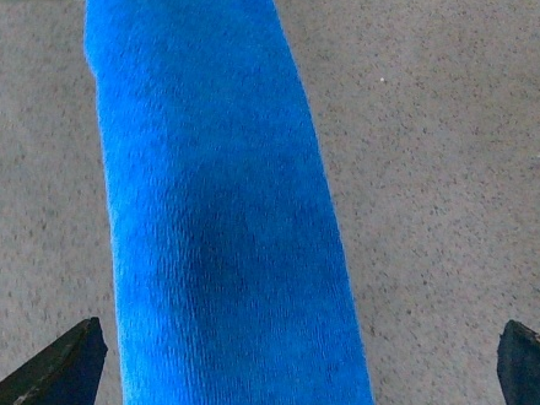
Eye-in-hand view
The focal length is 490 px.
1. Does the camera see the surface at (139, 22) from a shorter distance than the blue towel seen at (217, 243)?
Nope.
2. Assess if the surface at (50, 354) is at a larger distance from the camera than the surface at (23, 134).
Nope.
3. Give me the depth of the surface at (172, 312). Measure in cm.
Around 17.9 cm.
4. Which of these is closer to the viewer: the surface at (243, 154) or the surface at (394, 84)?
The surface at (243, 154).
